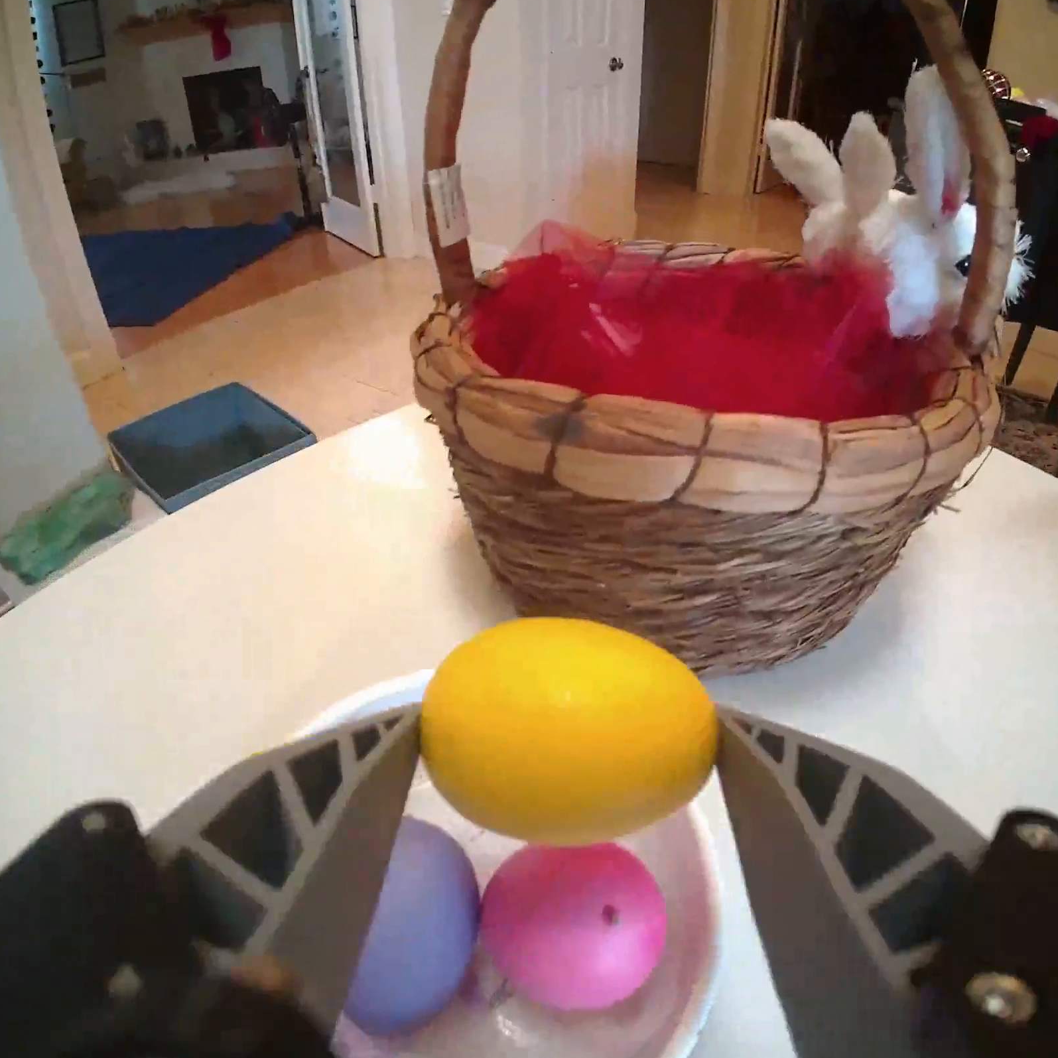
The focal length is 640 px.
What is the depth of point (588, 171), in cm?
317.7
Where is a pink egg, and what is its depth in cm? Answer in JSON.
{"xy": [573, 919], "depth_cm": 14.0}
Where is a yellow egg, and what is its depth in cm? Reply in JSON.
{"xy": [567, 731], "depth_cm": 10.2}
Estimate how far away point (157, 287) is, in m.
3.015
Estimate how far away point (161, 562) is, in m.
0.325
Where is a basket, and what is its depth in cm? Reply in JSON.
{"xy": [732, 539], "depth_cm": 20.6}
